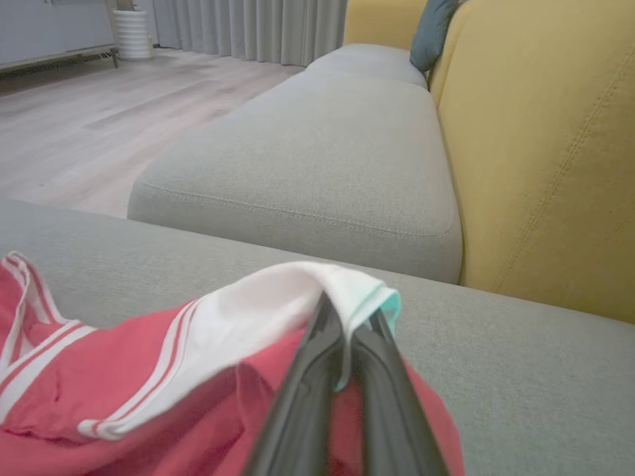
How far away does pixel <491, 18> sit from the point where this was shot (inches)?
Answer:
Approximately 30.9 inches.
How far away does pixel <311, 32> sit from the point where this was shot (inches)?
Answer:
Approximately 127.6 inches.
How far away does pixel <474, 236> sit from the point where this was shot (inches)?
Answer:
Approximately 19.4 inches.
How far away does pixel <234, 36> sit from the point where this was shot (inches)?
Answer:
Approximately 134.7 inches.
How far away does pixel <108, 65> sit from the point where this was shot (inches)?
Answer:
Approximately 108.7 inches.
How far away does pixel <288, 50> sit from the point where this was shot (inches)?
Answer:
Approximately 133.0 inches.
